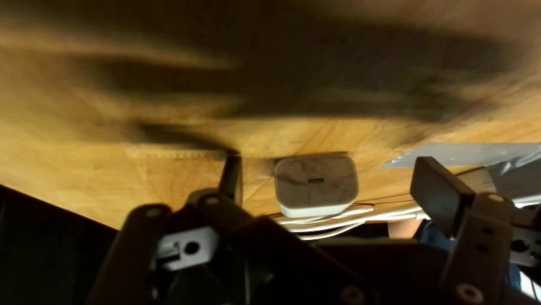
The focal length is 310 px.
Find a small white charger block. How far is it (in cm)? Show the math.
Position in the image: (316, 183)
Edge pixels: (275, 189), (357, 181)
Size in the image = sqrt((357 - 275)^2 + (189 - 181)^2) = 82 px
Real size: about 4.1 cm
Depth = focal length * real size / size in the image = 310 * 4.1 / 82 = 15.5 cm
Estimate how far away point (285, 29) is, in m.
0.067
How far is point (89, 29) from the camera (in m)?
0.061
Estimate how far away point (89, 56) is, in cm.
6.9
